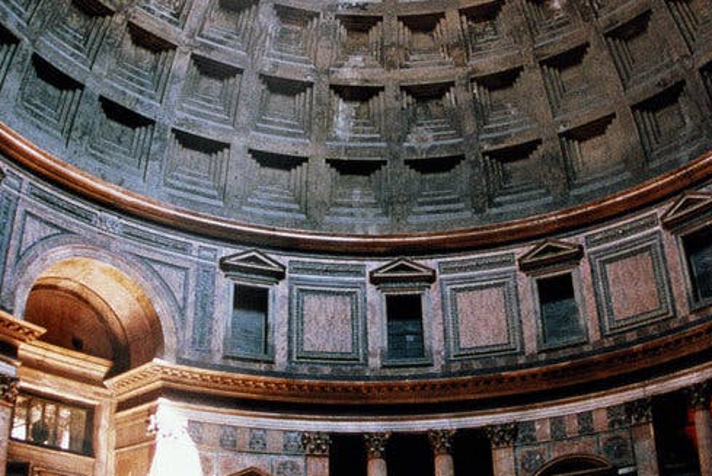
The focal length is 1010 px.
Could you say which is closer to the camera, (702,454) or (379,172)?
(702,454)

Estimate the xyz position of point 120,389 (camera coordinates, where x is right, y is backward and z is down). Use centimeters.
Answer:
(-636, -2782, 405)

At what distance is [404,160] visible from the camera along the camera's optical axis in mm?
31384

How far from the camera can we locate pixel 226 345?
28.5 metres

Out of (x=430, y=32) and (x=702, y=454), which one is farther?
(x=430, y=32)

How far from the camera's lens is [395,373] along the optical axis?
29348 millimetres

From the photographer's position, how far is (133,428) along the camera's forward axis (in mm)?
27328

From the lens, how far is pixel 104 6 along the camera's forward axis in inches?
1108

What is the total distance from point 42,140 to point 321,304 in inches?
356

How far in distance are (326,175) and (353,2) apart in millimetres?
5447

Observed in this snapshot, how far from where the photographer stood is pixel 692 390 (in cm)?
2594

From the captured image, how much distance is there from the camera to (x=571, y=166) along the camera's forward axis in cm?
3022

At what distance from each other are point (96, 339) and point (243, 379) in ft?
15.4

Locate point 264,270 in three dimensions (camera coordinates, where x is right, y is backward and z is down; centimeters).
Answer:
(-265, -2953, 90)

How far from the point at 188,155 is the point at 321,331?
21.3 feet

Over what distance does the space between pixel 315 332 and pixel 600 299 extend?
8.10 metres

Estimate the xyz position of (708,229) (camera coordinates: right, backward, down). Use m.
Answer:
(9.39, -27.05, -0.25)

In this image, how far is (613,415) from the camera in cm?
2703

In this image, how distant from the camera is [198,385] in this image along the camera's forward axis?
27166mm

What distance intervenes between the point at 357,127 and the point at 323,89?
1.59 metres
